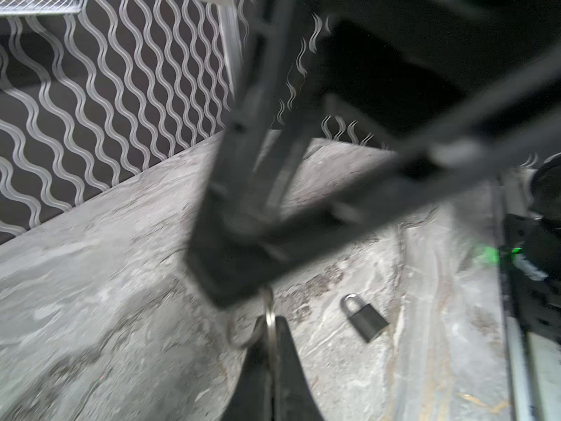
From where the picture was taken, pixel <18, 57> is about 38.8cm away.
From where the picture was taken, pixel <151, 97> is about 59.0cm away.
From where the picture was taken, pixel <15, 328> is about 29.3cm away.
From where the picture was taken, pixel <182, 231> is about 41.2cm away.
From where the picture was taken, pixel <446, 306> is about 29.1cm away.
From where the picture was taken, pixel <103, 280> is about 34.2cm away.
